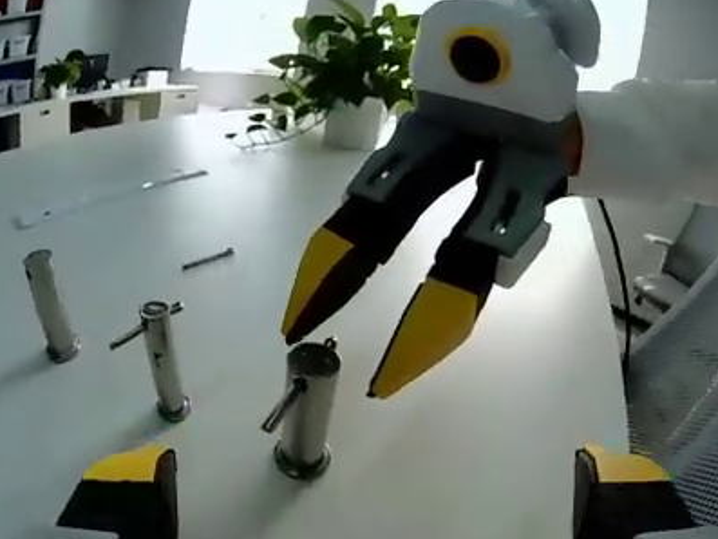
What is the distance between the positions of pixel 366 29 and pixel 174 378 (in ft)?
2.765

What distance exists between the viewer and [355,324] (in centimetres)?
26.9

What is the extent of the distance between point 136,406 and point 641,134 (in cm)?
33.0

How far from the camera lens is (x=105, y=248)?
0.980 feet

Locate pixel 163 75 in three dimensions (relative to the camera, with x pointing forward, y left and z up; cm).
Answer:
(305.3, 191.1, 192.1)

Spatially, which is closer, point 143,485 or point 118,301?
point 143,485

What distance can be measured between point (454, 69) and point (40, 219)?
1.461 ft

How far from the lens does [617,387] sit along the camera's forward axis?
24.6 centimetres

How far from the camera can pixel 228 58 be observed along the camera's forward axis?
10.399ft

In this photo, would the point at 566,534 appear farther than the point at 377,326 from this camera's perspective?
No

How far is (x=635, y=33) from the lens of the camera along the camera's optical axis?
4.980 ft

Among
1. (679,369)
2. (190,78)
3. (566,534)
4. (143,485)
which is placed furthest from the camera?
(190,78)

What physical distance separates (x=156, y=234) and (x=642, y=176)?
407mm

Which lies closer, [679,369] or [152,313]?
[152,313]

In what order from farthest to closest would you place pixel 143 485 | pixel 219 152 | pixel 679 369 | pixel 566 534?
pixel 219 152 → pixel 679 369 → pixel 566 534 → pixel 143 485

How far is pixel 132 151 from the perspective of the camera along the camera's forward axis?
61.4 centimetres

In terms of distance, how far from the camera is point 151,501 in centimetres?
6.9

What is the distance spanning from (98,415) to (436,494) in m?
0.176

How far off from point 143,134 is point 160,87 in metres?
2.561

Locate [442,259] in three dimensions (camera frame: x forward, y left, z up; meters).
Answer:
(0.148, -0.033, 0.004)

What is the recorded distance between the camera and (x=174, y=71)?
11.534ft

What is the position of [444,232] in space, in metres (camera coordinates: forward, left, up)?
(0.468, -0.106, 0.047)

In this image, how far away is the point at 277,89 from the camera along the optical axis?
2975mm
